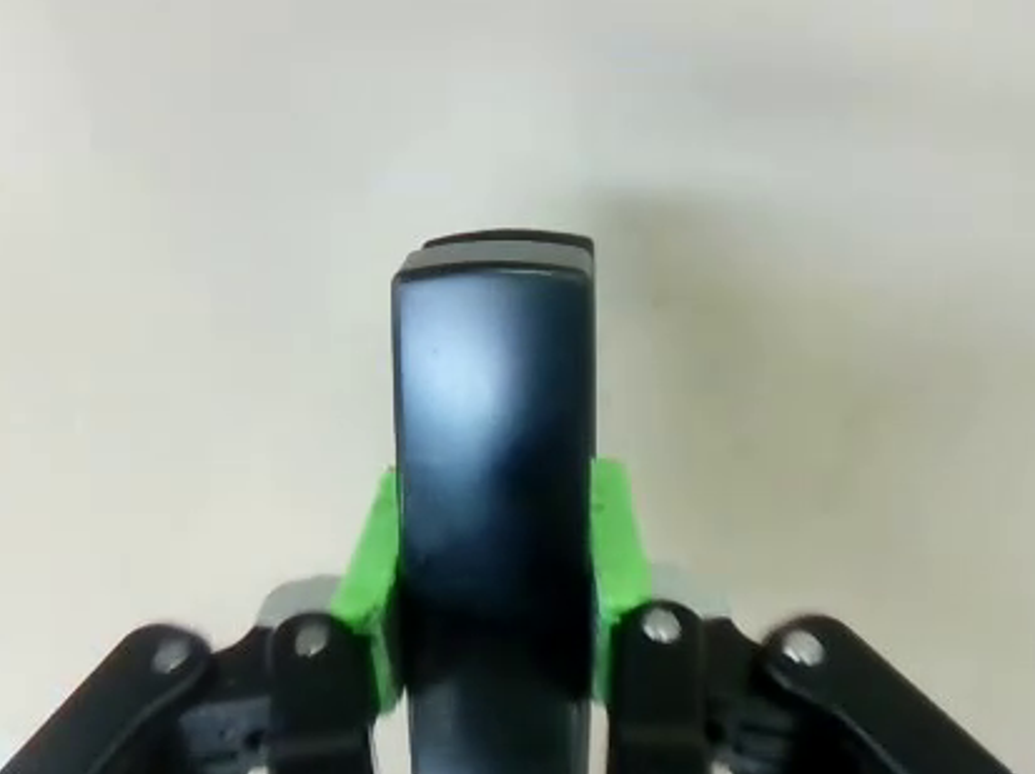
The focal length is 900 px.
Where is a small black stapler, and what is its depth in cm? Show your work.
Pixel: (494, 424)
Edges: (399, 534), (590, 534)
Size in the image = 590 − 399 = 191 px
Actual size ≈ 2.7 cm
Distance = focal length × actual size / size in the image = 900 × 2.7 / 191 = 12.7 cm
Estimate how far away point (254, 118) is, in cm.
28.2
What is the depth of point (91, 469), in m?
0.33
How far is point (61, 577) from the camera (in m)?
0.34
